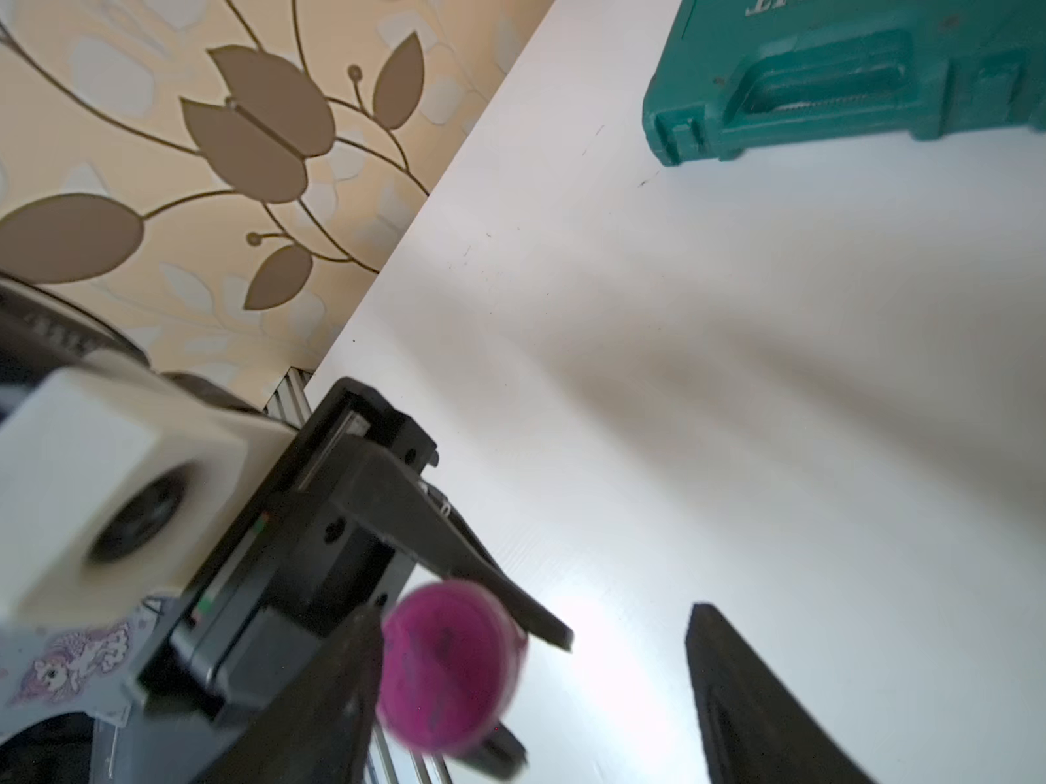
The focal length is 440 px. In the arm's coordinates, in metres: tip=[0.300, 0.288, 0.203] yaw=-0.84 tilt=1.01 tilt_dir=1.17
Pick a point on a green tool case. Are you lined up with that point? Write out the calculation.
Green tool case: at (770, 72)
Spot straight below the gripper: (727, 610)
Error right in the image ≈ 0.084 m
Error up in the image ≈ 0.296 m
Image right, in the arm's axes = (cos(yaw), sin(yaw)) = (cos(-0.84), sin(-0.84)) = (0.667, -0.745)
Image up, in the arm's axes = (-sin(yaw), cos(yaw)) = (0.745, 0.667)
Move = error right × image right + error up × image up = 0.084 × (0.667, -0.745) + 0.296 × (0.745, 0.667) = (0.277, 0.135) m
Target = tip + move = (0.300, 0.288) + (0.277, 0.135) = (0.577, 0.423) m
Distance to move = √(0.277² + 0.135²) = 0.308 m
Lined up (within 0.02 m)? 0.308 ≥ 0.02, so no
